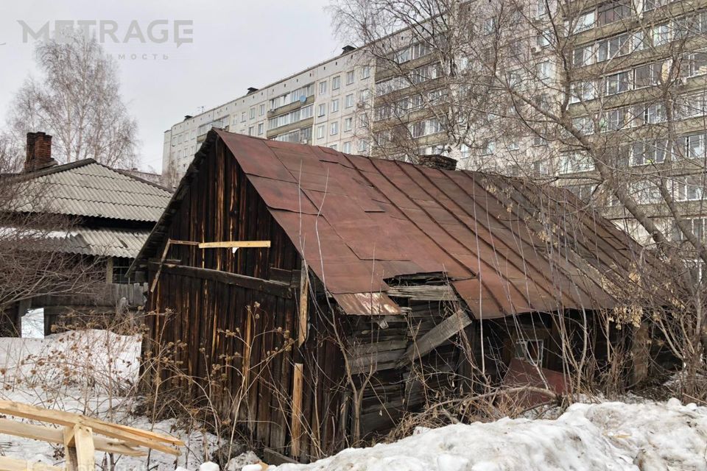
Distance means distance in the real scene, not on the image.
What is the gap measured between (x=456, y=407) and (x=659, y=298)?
9.64ft

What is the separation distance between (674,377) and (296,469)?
650 centimetres

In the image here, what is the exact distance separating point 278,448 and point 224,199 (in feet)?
12.1

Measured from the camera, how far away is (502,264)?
24.0ft

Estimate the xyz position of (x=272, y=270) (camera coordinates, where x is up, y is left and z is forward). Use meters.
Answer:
(-0.45, 1.04, 6.32)

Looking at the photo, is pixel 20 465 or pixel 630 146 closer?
pixel 20 465

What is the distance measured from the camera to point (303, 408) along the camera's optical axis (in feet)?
19.4

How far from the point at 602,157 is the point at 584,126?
5.24ft

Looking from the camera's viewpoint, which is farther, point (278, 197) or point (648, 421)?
point (278, 197)

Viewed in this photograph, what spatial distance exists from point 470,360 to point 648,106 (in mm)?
6214

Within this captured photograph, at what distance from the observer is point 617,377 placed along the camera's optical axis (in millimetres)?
5660

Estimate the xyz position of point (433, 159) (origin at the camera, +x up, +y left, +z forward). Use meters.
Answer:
(1.72, -1.80, 11.08)

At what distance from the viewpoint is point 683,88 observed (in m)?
8.50

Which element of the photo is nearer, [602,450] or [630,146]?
[602,450]

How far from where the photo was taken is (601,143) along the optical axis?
30.6ft

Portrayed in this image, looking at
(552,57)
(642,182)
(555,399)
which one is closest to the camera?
(555,399)

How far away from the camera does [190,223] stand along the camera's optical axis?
332 inches

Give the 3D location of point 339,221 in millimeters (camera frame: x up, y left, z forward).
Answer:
(180, 180, 6469)

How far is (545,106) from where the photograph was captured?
13.8 metres

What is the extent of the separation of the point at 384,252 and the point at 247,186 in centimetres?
229

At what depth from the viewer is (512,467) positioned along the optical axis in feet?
9.20

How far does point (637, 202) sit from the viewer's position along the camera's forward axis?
9.75 m

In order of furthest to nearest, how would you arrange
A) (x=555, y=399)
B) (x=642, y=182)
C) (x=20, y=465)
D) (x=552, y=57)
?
1. (x=552, y=57)
2. (x=642, y=182)
3. (x=555, y=399)
4. (x=20, y=465)
